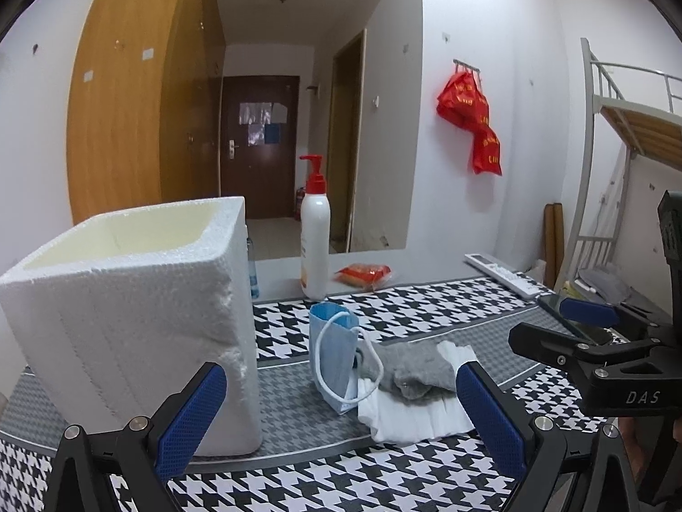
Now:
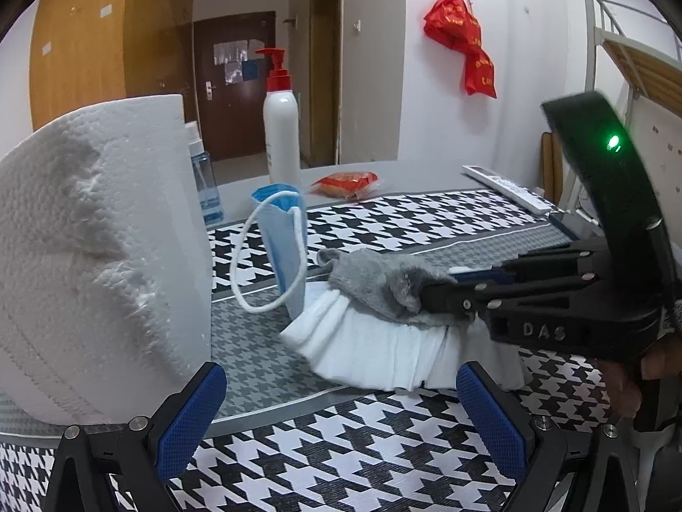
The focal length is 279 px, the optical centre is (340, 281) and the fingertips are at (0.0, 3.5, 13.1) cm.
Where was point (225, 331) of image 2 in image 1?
[269, 393]
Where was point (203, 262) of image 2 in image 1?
[253, 337]
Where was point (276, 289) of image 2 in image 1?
[309, 364]
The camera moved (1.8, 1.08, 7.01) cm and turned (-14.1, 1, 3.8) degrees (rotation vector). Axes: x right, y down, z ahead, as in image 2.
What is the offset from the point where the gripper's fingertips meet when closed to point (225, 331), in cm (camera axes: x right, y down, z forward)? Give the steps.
In image 1: (269, 393)
Lens distortion: small
Corrected for the turn = (269, 393) rotated by (14.1, -1, -3.8) degrees = (274, 324)
Disparity in x = 274 - 225 = 49 px
Pixels from centre = 274 - 340 = -66 px
Depth = (focal length × move right - pixels from centre × move ahead) / disparity = (279 × 1.8 - (-66) × 7.01) / 49 = (502.2 - (-462.66)) / 49 = 964.86 / 49 = 19.7 cm
Right of the camera ≈ -8.7 cm
Down from the camera ≈ 3.8 cm
From the fingertips = (right, down, depth) - fingertips = (-8.7, 3.8, 19.7) - (0.0, 3.5, 13.1) = (-8.7, 0.3, 6.6) cm
Between the fingers? no
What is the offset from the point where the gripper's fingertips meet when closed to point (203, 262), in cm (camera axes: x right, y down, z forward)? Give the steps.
In image 1: (253, 337)
Lens distortion: too large to triangulate
Depth by eye ≈ 20.2 cm
Right of the camera ≈ -10.8 cm
Down from the camera ≈ -1.5 cm
From the fingertips = (right, down, depth) - fingertips = (-10.8, -1.5, 20.2) - (0.0, 3.5, 13.1) = (-10.8, -5.0, 7.1) cm
Between the fingers? no
